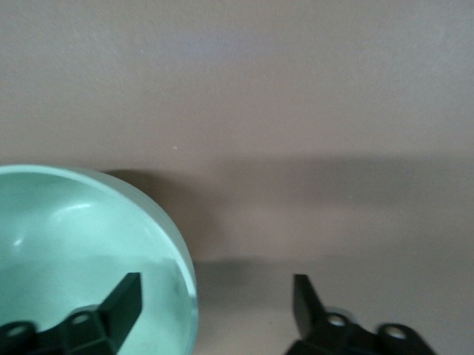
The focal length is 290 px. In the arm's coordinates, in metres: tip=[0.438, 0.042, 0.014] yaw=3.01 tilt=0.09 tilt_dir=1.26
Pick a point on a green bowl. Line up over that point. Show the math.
Green bowl: at (79, 228)
Spot straight below the gripper: (222, 263)
Error right in the image ≈ -0.088 m
Error up in the image ≈ 0.027 m
Image right, in the arm's axes = (cos(yaw), sin(yaw)) = (cos(3.01), sin(3.01)) = (-0.991, 0.131)
Image up, in the arm's axes = (-sin(yaw), cos(yaw)) = (-0.131, -0.991)
Move = error right × image right + error up × image up = -0.088 × (-0.991, 0.131) + 0.027 × (-0.131, -0.991) = (0.084, -0.038) m
Goal = tip + move = (0.438, 0.042) + (0.084, -0.038) = (0.522, 0.004) m
Distance to move = √(0.084² + (-0.038)²) = 0.092 m
Lined up before moving (within 0.02 m)? 0.092 ≥ 0.02, so no
